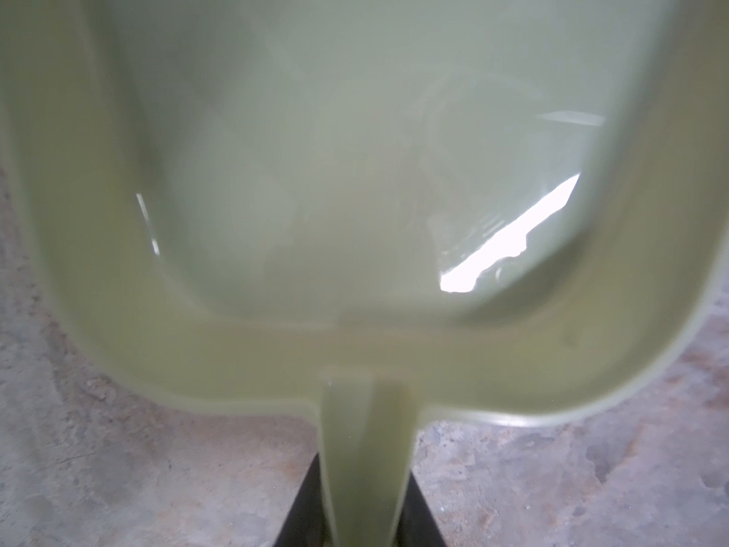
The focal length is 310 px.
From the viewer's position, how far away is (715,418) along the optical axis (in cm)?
9.6

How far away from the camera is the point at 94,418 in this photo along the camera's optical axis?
0.095m

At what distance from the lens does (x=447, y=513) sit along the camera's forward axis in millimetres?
111

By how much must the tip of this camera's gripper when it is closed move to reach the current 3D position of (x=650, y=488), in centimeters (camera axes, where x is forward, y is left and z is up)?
(1.6, -10.5, -1.5)

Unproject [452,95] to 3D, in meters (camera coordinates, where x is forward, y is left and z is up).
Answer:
(0.072, -0.020, 0.037)

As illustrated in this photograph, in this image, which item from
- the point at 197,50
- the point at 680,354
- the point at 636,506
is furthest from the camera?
the point at 636,506

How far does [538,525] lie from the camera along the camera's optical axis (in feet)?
0.375

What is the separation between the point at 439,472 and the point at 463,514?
2.4cm

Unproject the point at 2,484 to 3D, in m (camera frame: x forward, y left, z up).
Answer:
(0.106, 0.138, -0.075)

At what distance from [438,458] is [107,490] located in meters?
0.123

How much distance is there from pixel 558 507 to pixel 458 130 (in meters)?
0.128

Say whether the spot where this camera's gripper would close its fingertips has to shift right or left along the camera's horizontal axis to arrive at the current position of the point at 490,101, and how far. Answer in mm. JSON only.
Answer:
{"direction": "right", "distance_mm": 33}

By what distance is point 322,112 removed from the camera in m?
0.073

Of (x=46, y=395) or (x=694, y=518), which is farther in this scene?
(x=694, y=518)

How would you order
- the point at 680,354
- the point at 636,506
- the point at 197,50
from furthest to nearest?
the point at 636,506 > the point at 680,354 > the point at 197,50

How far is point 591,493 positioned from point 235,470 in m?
0.127

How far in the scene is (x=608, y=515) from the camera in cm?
11.2

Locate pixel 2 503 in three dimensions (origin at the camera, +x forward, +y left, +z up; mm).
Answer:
(109, 143, -85)

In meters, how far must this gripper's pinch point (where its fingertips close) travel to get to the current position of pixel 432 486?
0.036

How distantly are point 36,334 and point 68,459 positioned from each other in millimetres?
50

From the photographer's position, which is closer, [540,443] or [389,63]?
[389,63]

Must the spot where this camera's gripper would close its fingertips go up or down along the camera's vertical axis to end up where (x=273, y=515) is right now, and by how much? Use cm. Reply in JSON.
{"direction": "down", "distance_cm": 3.1}

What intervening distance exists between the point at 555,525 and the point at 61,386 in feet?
0.589

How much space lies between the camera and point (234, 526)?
114mm

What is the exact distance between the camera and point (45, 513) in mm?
111

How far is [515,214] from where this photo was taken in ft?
0.264

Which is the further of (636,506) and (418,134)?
(636,506)
